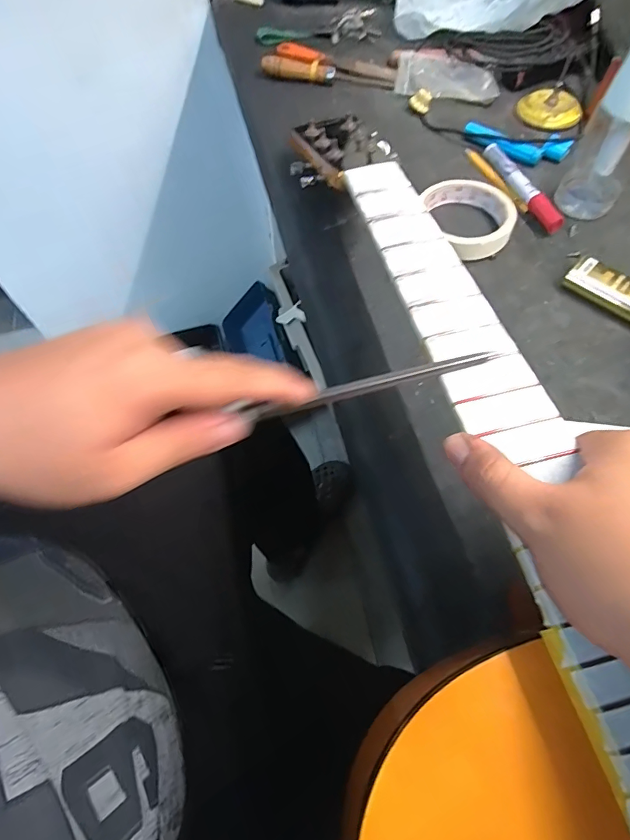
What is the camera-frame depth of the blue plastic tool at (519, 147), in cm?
49.1
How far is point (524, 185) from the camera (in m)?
0.448
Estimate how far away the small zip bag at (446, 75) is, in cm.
55.1
